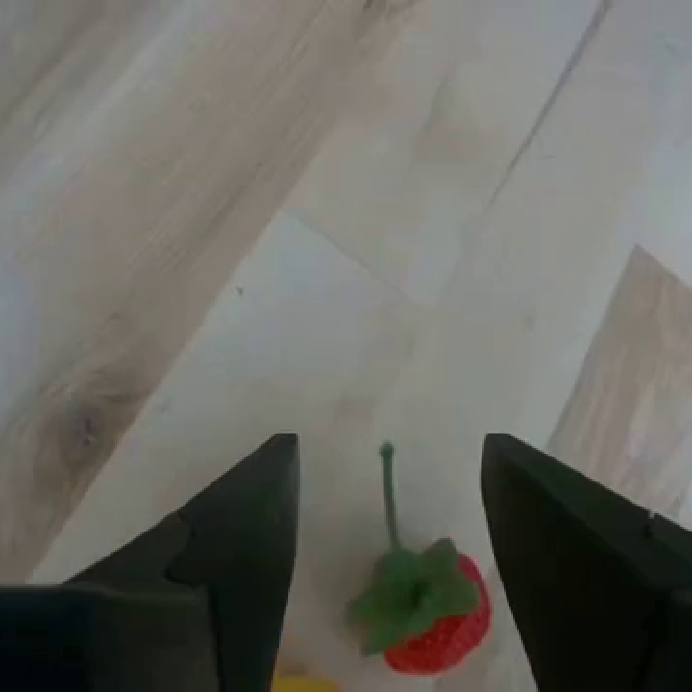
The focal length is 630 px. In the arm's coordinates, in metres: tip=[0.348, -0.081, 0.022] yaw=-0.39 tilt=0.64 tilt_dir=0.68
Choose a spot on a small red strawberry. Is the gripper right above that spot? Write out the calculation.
Small red strawberry: pixel (420, 614)
Going straight down, the gripper lands at: (341, 465)
Gap right in the picture: about 0.012 m
Gap up in the picture: about -0.030 m
Picture right, in the arm's axes = (cos(yaw), sin(yaw)) = (cos(-0.39), sin(-0.39)) = (0.925, -0.380)
Picture up, in the arm's axes = (-sin(yaw), cos(yaw)) = (0.380, 0.925)
Move = gap right * picture right + gap up * picture up = 0.012 * (0.925, -0.380) + (-0.030) * (0.380, 0.925) = (0.000, -0.032) m
New position = tip + move = (0.348, -0.081) + (0.000, -0.032) = (0.348, -0.113) m
Length of the move = sqrt(0.000^2 + (-0.032)^2) = 0.032 m
Lined up (within 0.02 m)? 0.032 >= 0.02, so no
